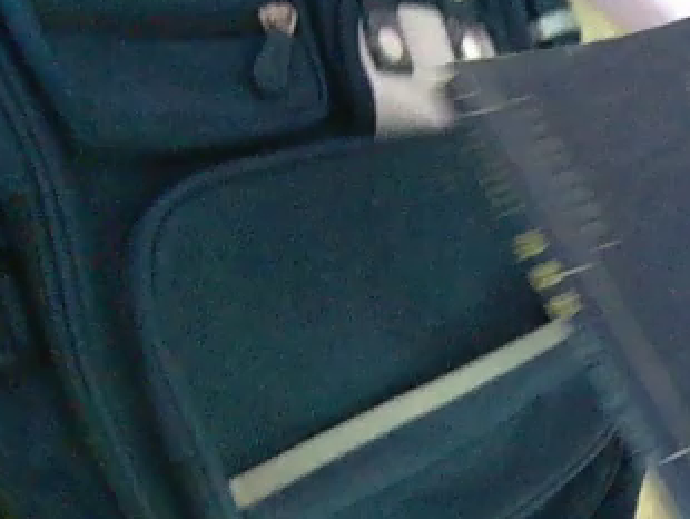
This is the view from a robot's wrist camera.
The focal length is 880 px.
what's the real distance point <475, 357> to point <548, 286>
Answer in metres. Just the number.
Answer: 0.148
Please compare point <176, 382> and point <548, 286> and say which is nearer to the camera.
Answer: point <548, 286>
Is it point <475, 357> or point <610, 121> that's closer to the camera?
Answer: point <610, 121>
